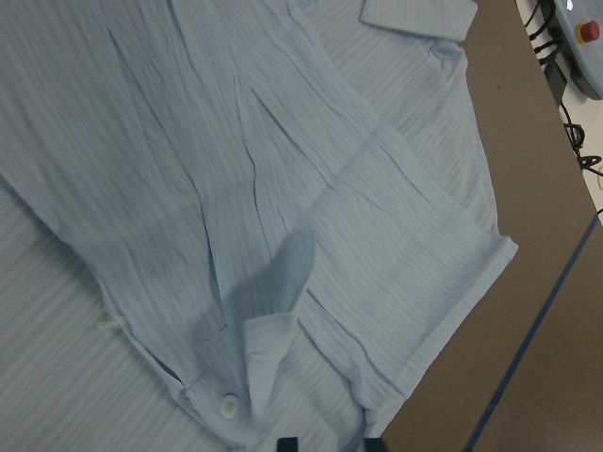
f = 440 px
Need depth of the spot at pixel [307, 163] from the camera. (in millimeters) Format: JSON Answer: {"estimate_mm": 274}
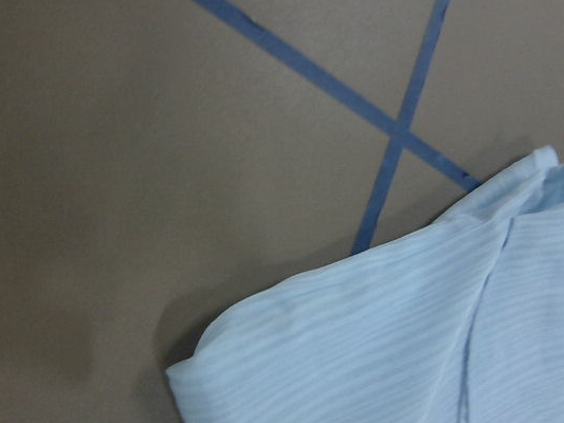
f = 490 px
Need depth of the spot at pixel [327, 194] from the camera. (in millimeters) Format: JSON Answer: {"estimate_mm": 228}
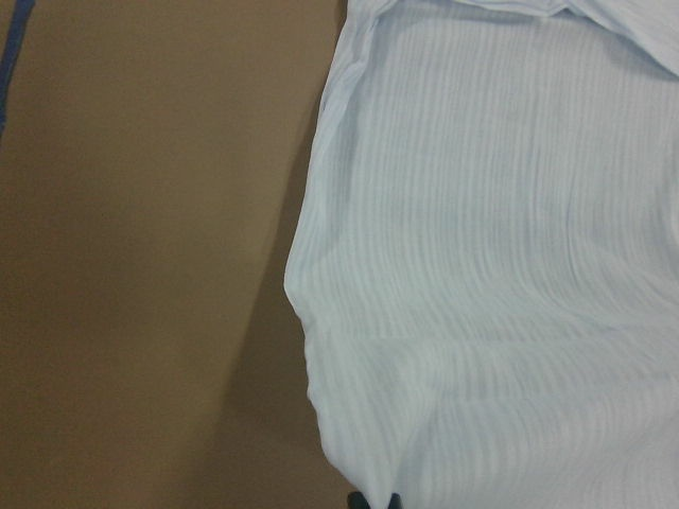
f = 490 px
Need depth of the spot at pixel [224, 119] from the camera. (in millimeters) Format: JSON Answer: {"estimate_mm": 286}
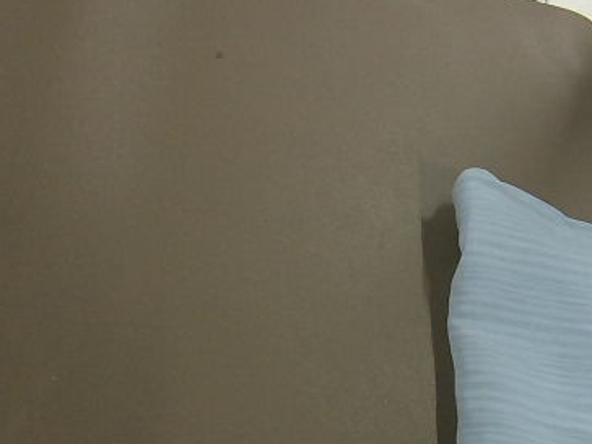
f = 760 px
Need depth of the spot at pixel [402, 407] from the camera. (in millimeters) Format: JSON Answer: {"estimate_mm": 309}
